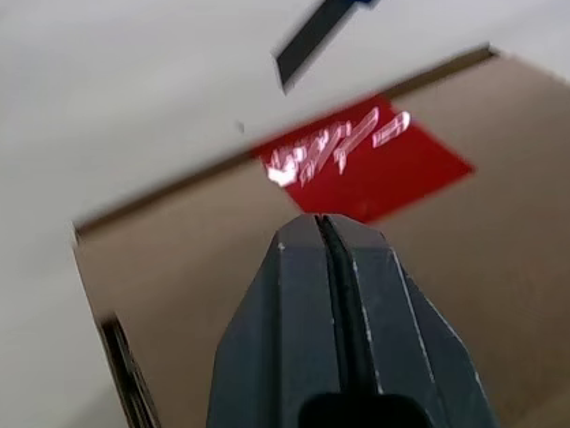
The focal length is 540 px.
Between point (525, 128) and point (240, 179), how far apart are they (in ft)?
0.26

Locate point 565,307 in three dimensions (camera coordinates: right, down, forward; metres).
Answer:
(0.054, 0.018, 0.104)

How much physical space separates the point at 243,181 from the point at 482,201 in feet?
0.20

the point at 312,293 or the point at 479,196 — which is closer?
the point at 312,293

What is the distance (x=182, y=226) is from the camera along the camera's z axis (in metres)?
0.13

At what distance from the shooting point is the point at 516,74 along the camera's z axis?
0.17 m

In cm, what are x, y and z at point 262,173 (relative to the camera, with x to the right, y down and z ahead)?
(-0.6, -1.1, 15.0)

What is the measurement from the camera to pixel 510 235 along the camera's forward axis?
0.12 metres

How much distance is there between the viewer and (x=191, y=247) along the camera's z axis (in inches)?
5.06

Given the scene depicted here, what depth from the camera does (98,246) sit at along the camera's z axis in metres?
0.13

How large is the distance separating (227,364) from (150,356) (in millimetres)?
50

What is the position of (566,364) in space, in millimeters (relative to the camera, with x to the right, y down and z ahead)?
(50, 27, 97)

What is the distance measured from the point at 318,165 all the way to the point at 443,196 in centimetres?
3.5

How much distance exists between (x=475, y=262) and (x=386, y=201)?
28 mm

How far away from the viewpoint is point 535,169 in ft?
0.44

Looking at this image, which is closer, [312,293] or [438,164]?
[312,293]

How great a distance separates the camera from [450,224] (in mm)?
125

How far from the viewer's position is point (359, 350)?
62mm

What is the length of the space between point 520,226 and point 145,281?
85 mm

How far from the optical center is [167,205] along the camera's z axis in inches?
5.54
